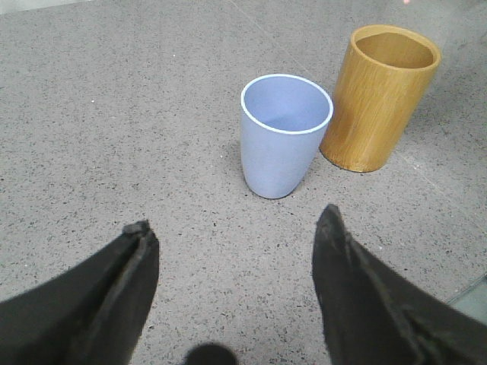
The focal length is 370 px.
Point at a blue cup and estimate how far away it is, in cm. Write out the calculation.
Pixel: (286, 109)
Opposite edges: (284, 195), (287, 74)
Size in pixels = √((287 - 284)² + (195 - 74)²) = 121 px
Real size ≈ 11.5 cm
Distance from the camera = focal length × real size / size in pixels = 370 × 11.5 / 121 = 35.2 cm
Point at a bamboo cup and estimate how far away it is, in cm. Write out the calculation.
Pixel: (374, 114)
Opposite edges: (357, 171), (401, 28)
Size in pixels = √((401 - 357)² + (171 - 28)²) = 150 px
Real size ≈ 14.8 cm
Distance from the camera = focal length × real size / size in pixels = 370 × 14.8 / 150 = 36.5 cm
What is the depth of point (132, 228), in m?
0.100
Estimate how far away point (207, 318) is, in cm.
29.5
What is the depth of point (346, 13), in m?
0.673
